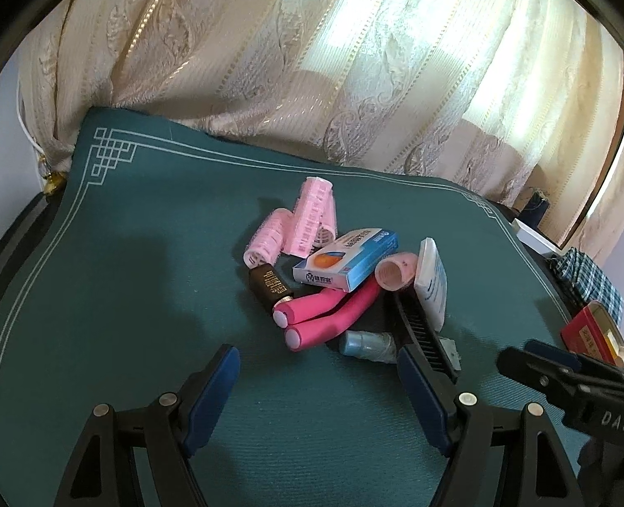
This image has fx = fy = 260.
- nearer to lens (the point at 196,397 / the point at 272,270): the point at 196,397
- the point at 303,323–the point at 150,121 distance: 355 mm
- nearer the camera, the point at 303,323 or the point at 419,95: the point at 303,323
- the point at 150,121 camera distance: 278 mm
